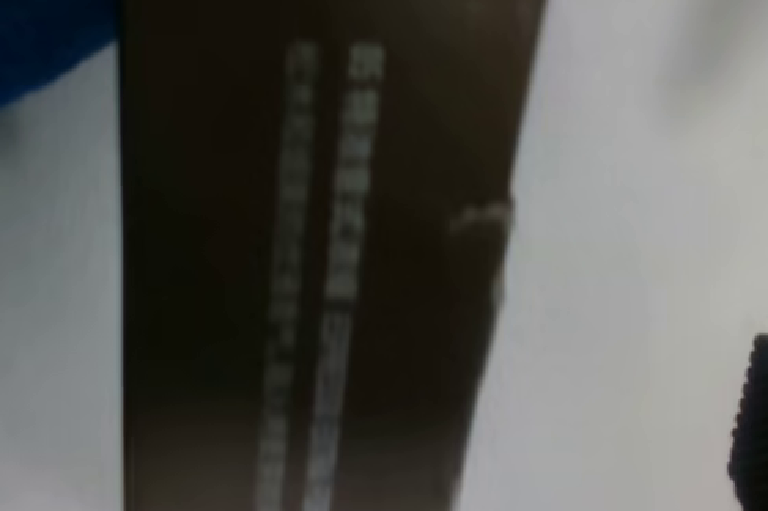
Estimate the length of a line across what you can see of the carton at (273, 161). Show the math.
Physical size ≈ 3.1 cm
Edges: (122, 158), (512, 167)
Size in the image = sqrt((512 - 122)^2 + (167 - 158)^2) = 390 px
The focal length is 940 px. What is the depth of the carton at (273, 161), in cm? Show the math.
Distance = focal length * physical size / size in the image = 940 * 3.1 / 390 = 7.5 cm
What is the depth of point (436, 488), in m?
0.091
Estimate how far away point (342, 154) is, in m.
0.074
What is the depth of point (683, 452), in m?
0.186
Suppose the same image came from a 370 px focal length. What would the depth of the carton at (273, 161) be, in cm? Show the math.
Distance = focal length * physical size / size in the image = 370 * 3.1 / 390 = 2.9 cm
